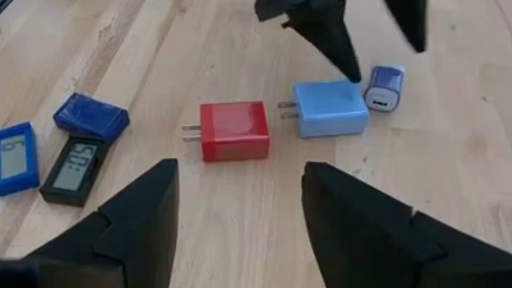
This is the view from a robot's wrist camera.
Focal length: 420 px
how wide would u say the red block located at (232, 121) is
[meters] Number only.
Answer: 0.054
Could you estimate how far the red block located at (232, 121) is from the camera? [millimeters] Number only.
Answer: 345
